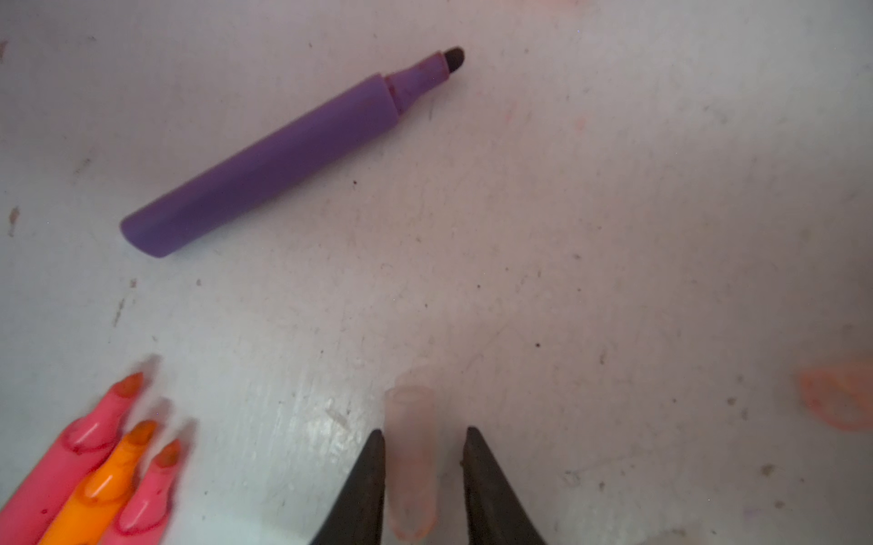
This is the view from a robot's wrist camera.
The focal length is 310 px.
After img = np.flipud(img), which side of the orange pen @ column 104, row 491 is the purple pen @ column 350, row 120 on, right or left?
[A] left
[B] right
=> B
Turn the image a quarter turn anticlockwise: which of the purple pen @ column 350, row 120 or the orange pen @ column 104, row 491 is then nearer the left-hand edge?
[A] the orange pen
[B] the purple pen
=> B
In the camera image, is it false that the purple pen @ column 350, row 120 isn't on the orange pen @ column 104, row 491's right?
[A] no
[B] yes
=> B
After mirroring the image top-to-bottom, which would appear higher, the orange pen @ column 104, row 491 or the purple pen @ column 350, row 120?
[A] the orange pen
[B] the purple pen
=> A
